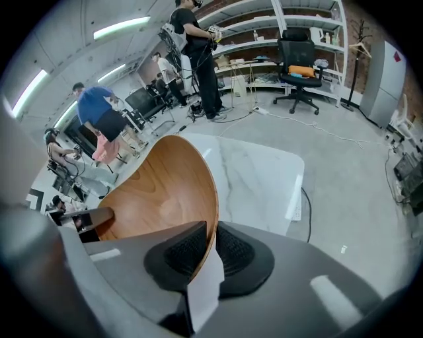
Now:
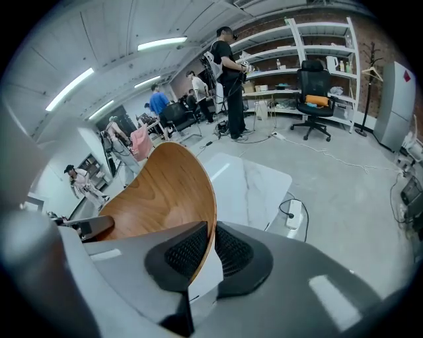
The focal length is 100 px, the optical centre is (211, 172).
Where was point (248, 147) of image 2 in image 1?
[228, 126]
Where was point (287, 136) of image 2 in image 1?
[270, 111]
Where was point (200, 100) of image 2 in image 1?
[169, 82]
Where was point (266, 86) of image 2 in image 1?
[242, 60]
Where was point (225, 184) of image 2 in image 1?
hidden
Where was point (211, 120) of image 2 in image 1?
[185, 103]
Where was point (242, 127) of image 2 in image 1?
[218, 104]
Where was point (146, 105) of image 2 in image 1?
[111, 99]
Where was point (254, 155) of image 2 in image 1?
[236, 134]
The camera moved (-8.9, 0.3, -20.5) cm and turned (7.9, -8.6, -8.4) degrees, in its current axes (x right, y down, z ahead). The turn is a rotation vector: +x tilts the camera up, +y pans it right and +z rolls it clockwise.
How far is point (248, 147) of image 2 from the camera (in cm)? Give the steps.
Match in image 1: (228, 126)
Lens distortion: small
With the camera's turn undone = (228, 126) rotated by (-7.9, 8.6, 8.4) degrees = (248, 144)
Shift in y = 144 - 147 = -3 px, too small to triangulate
Depth ~ 137.6 cm
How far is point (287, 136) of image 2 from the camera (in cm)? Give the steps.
Match in image 1: (270, 111)
Lens distortion: too large to triangulate
Depth ~ 125.9 cm
